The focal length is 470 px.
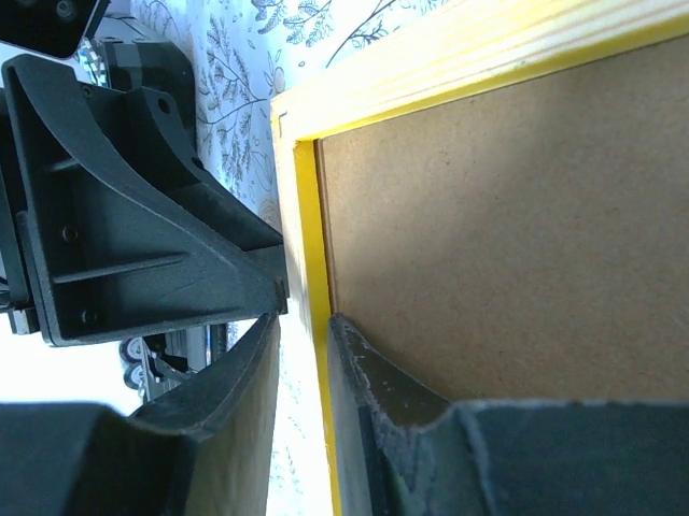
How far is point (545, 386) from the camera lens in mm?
86

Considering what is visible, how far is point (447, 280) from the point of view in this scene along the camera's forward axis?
0.103m

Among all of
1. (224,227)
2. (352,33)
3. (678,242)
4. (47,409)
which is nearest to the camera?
(47,409)

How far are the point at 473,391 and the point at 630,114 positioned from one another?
61mm

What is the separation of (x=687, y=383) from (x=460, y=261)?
4.3 centimetres

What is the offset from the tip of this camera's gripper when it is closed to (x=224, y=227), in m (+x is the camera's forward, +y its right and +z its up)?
(0.037, -0.035, 0.032)

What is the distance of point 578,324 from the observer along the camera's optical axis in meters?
0.079

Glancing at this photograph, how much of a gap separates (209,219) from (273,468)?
167mm

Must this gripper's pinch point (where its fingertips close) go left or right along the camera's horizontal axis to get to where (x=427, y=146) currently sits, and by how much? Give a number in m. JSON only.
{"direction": "right", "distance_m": 0.031}

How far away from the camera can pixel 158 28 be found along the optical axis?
1.151ft

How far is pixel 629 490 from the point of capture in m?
0.031

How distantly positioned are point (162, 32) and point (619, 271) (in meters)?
0.369

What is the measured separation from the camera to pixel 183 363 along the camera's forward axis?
34.5 cm

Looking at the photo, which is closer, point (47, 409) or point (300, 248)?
point (47, 409)

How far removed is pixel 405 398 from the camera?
0.258 feet

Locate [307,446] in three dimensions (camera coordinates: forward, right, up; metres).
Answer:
(0.221, -0.018, -0.091)

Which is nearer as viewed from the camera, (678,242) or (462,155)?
(678,242)

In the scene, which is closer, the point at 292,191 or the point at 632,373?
the point at 632,373

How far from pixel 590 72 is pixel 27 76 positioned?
15.7cm

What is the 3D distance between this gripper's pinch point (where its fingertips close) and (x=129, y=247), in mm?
66

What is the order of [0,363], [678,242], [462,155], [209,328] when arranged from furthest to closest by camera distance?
[0,363]
[209,328]
[462,155]
[678,242]

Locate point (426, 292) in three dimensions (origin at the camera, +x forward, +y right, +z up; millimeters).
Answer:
(110, 19, -8)

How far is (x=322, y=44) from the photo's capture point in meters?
0.152

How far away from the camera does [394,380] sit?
8.9cm

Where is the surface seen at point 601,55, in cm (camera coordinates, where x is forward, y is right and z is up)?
(6.7, 3.5, 2.8)

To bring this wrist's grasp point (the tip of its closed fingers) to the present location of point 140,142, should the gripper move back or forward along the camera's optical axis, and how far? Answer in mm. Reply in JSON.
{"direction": "forward", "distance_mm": 48}

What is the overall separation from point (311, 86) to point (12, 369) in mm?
745
